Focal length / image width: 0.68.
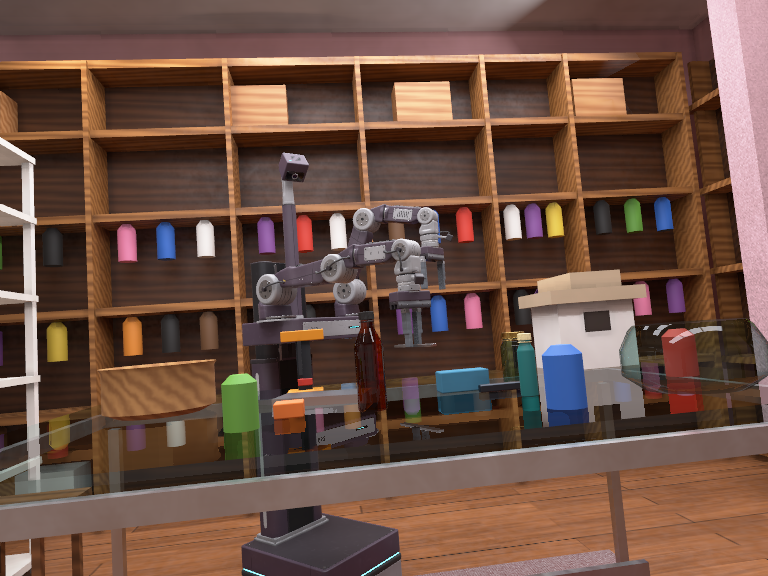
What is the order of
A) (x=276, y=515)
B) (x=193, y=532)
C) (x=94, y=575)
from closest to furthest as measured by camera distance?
(x=276, y=515) → (x=94, y=575) → (x=193, y=532)

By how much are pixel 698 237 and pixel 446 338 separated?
177.8 centimetres

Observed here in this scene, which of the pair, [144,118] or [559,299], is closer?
[559,299]

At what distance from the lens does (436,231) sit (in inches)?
77.12

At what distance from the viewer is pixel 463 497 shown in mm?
2985

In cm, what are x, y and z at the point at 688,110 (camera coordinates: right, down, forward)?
(202.1, -117.8, 349.3)

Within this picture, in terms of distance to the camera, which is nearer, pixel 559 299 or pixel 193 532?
pixel 559 299

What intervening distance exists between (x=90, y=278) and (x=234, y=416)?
2.48 meters

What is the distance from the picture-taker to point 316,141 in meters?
3.39

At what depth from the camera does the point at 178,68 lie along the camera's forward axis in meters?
3.17

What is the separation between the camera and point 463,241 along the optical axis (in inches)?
130.44

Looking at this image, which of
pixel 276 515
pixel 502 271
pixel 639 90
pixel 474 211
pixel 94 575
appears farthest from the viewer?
pixel 639 90

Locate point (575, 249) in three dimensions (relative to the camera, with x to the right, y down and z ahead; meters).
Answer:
(1.248, -0.251, 3.429)

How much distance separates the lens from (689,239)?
11.578 ft

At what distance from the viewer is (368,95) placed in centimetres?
352.1

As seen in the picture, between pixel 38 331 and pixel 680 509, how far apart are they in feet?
11.98

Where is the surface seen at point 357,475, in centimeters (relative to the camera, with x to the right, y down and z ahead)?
(-3.7, 25.8, 72.5)

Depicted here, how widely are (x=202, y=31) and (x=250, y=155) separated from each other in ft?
3.81

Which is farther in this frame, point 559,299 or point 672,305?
point 672,305

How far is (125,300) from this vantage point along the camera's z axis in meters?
3.22

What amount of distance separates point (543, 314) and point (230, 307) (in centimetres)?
198.9

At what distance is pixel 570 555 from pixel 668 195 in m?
2.46

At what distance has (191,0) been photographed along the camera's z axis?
3.44 m
